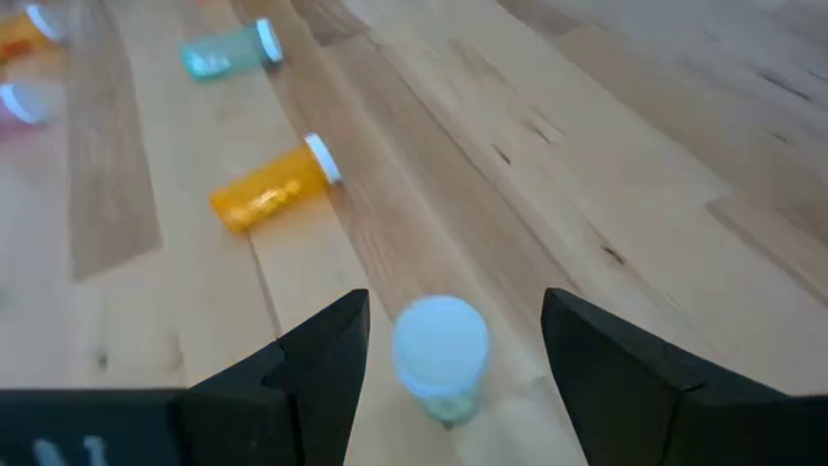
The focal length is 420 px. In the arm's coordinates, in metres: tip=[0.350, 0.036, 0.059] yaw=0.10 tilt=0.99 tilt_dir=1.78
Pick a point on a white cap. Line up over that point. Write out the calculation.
White cap: pixel (324, 155)
Spot straight below the gripper: (465, 335)
Offset right in the picture ≈ -0.068 m
Offset up in the picture ≈ 0.108 m
Picture right, in the arm's axes = (cos(yaw), sin(yaw)) = (cos(0.10), sin(0.10)) = (0.995, 0.100)
Picture up, in the arm's axes = (-sin(yaw), cos(yaw)) = (-0.100, 0.995)
Move = offset right · picture right + offset up · picture up = -0.068 · (0.995, 0.100) + 0.108 · (-0.100, 0.995) = (-0.078, 0.101) m
Target = tip + move = (0.350, 0.036) + (-0.078, 0.101) = (0.272, 0.137) m
Distance to move = √((-0.078)² + 0.101²) = 0.128 m
Lined up before moving (within 0.02 m)? 0.128 ≥ 0.02, so no
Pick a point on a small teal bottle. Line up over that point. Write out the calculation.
Small teal bottle: pixel (220, 56)
Spot straight below the gripper: (465, 335)
Offset right in the picture ≈ -0.158 m
Offset up in the picture ≈ 0.220 m
Picture right, in the arm's axes = (cos(yaw), sin(yaw)) = (cos(0.10), sin(0.10)) = (0.995, 0.100)
Picture up, in the arm's axes = (-sin(yaw), cos(yaw)) = (-0.100, 0.995)
Move = offset right · picture right + offset up · picture up = -0.158 · (0.995, 0.100) + 0.220 · (-0.100, 0.995) = (-0.179, 0.203) m
Target = tip + move = (0.350, 0.036) + (-0.179, 0.203) = (0.171, 0.239) m
Distance to move = √((-0.179)² + 0.203²) = 0.271 m
Lined up before moving (within 0.02 m)? 0.271 ≥ 0.02, so no
